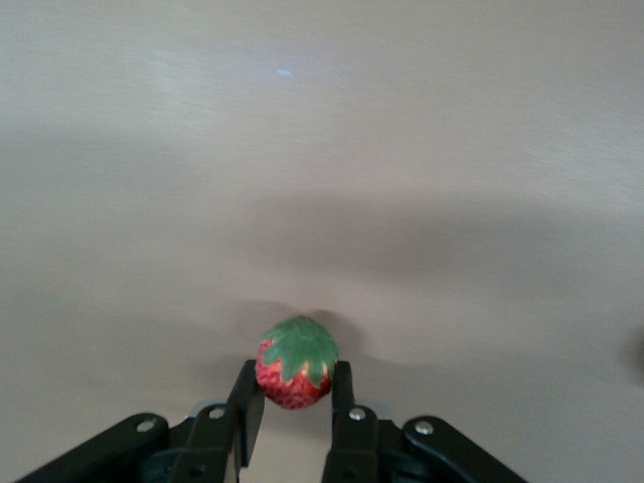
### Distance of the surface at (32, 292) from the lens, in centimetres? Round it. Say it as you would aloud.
Seventeen centimetres

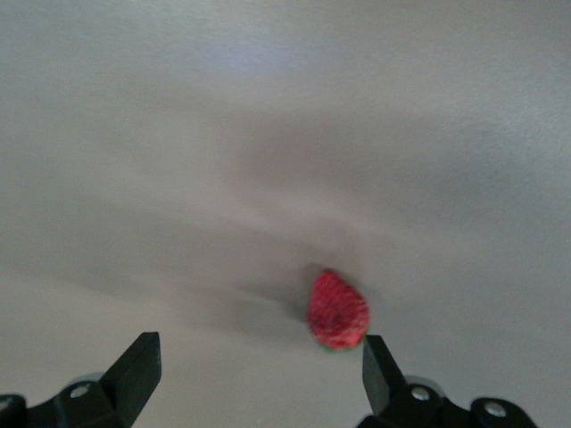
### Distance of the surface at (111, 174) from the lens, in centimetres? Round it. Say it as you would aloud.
Seventeen centimetres

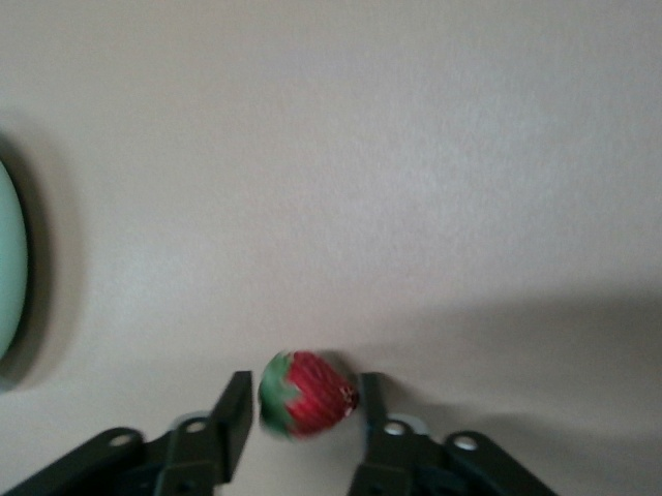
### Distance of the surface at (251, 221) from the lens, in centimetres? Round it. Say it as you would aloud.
Eighteen centimetres

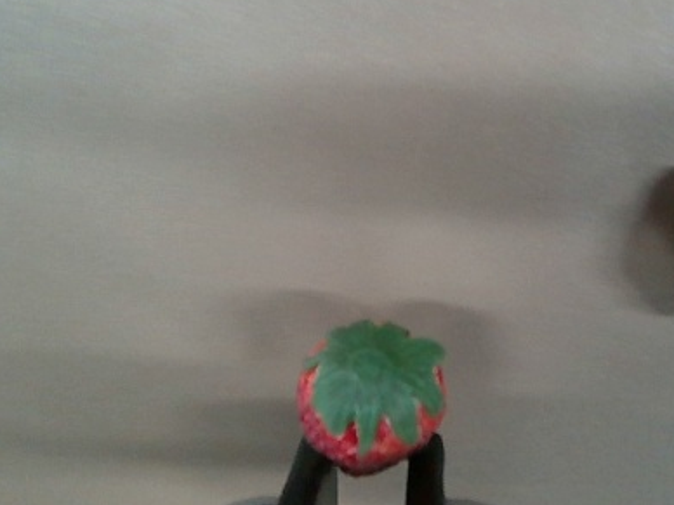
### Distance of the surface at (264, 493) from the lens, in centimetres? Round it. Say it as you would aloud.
Nineteen centimetres

